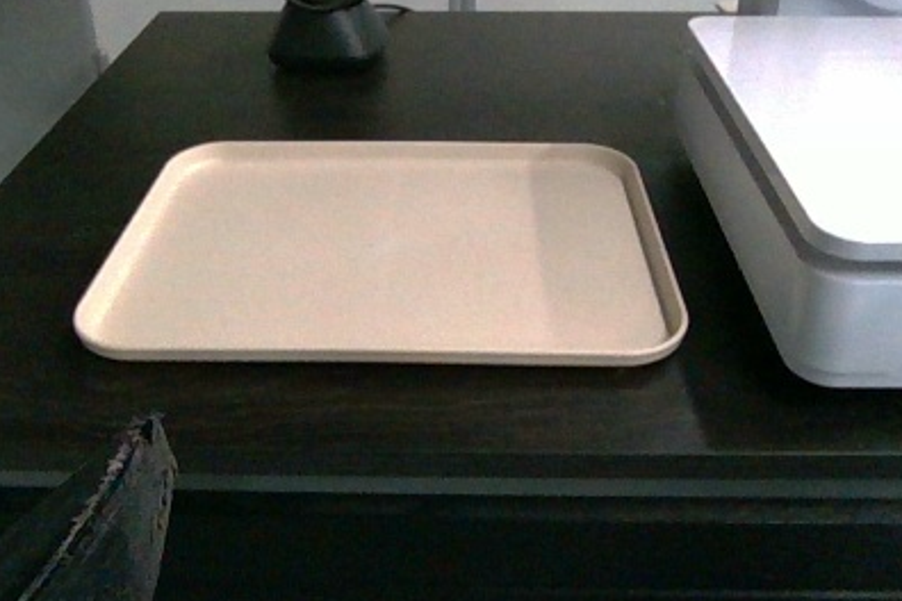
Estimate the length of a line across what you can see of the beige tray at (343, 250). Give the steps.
True size ≈ 30.3 cm
Endpoints: (113, 248), (667, 255)
Apparent size = √((667 − 113)² + (255 − 248)²) = 554 px
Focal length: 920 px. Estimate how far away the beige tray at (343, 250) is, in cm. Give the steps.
Distance from the camera = focal length × true size ÷ apparent size = 920 × 30.3 ÷ 554 = 50.3 cm
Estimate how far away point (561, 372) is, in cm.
43.0
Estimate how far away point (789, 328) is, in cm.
40.0
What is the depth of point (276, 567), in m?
0.409
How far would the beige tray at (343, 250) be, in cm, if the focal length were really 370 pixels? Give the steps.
Distance from the camera = focal length × true size ÷ apparent size = 370 × 30.3 ÷ 554 = 20.2 cm
